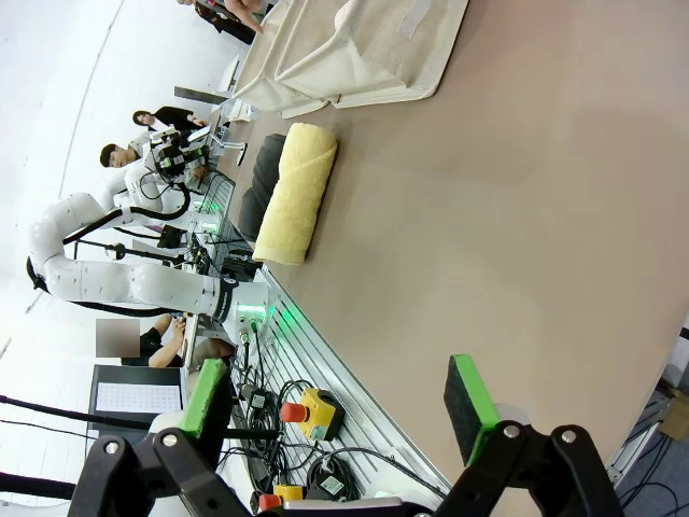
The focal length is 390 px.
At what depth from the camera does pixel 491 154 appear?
31.9 centimetres

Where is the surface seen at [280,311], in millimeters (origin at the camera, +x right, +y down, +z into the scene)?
(-176, 123, 1035)

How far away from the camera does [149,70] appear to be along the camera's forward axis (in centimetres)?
433.4

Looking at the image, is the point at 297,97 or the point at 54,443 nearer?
the point at 297,97

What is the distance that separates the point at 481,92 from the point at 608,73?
13.8cm

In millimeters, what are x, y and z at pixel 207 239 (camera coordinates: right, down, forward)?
(-799, -151, 2155)

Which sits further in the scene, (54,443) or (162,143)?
(54,443)

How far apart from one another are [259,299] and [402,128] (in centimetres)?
76.6

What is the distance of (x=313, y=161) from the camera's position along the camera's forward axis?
0.55 metres

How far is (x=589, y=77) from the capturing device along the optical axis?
237mm

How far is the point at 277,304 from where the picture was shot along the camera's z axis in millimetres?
1063

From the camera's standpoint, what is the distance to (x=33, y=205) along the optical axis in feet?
13.37

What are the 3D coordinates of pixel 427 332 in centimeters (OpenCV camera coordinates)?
(7.5, 6.0, 34.7)

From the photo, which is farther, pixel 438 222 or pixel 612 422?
pixel 438 222

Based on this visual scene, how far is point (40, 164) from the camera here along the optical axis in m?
3.97

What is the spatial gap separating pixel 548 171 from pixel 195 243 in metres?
2.34

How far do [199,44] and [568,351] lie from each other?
5.68 metres

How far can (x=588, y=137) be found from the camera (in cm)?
23.7

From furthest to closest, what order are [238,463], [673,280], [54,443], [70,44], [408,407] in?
[70,44] > [54,443] > [238,463] > [408,407] > [673,280]

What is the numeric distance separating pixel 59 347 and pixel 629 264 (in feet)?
16.75

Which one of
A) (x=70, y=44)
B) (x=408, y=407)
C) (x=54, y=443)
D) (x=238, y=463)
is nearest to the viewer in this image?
(x=408, y=407)

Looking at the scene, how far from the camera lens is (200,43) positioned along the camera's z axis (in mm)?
4499

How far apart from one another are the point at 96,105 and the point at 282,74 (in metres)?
5.18
